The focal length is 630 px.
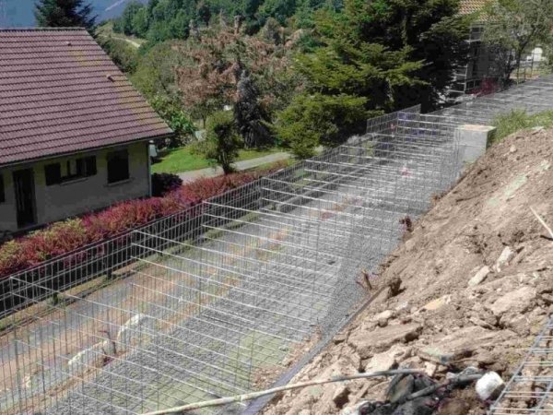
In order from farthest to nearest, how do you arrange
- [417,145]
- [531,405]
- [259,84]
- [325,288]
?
1. [259,84]
2. [417,145]
3. [325,288]
4. [531,405]

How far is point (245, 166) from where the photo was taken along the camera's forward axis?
85.5 ft

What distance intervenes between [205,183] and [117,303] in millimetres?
7634

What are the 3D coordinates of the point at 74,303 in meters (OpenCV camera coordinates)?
(-3.33, 1.59, 10.27)

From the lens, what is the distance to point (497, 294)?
19.6 ft

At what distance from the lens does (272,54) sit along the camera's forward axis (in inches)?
1300

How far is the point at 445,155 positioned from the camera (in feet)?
43.4

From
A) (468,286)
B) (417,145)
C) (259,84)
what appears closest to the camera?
(468,286)

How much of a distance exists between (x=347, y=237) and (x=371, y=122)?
5867 millimetres

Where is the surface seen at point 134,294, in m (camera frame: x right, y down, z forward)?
(-2.28, 1.39, 10.01)

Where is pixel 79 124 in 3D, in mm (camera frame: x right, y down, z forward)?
(-5220, -2214, 16534)

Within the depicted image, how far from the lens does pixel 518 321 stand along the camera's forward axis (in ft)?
17.4

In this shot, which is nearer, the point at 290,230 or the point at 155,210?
the point at 290,230

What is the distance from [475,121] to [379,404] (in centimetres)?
1202

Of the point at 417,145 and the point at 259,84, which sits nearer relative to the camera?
the point at 417,145

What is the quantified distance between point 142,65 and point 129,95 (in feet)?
85.9

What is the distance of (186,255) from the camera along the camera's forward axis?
11093 millimetres

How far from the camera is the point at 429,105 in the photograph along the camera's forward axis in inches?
891

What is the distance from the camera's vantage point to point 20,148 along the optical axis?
14.8 metres

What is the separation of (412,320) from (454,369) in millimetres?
1382

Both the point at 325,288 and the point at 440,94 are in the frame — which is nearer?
the point at 325,288

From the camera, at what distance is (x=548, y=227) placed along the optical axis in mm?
7528

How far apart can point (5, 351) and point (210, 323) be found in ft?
11.6
